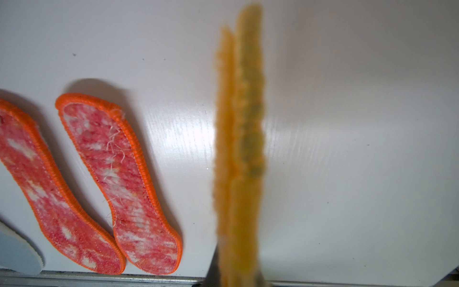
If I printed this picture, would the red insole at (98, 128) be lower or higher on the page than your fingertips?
higher
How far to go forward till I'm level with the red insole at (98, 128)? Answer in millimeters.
48
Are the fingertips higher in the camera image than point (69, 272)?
yes
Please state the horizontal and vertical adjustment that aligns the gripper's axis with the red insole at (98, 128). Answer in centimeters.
left 10.2 / up 4.2
